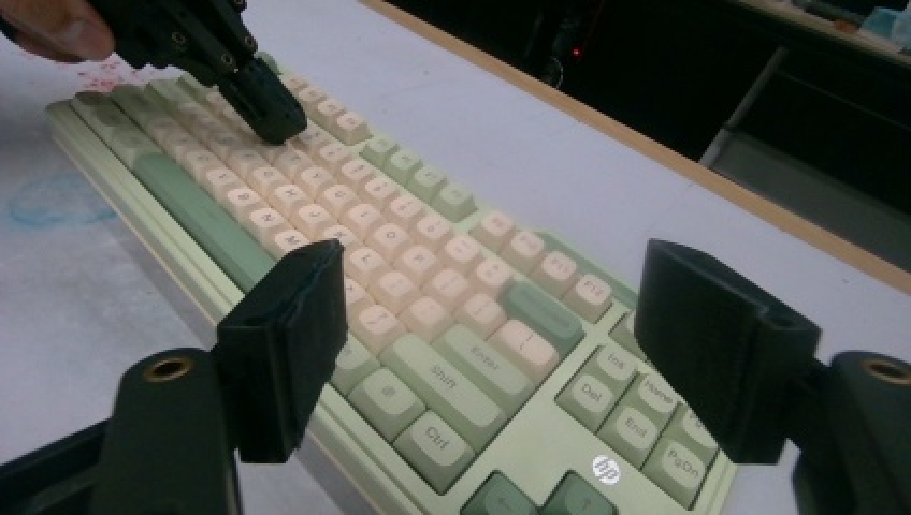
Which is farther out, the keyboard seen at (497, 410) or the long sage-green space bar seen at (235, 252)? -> The long sage-green space bar
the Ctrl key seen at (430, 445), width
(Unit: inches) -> About 0.9 inches
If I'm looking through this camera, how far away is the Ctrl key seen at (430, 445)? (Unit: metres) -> About 0.153 metres
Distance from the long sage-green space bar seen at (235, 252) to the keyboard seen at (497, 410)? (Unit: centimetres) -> About 12.6 centimetres
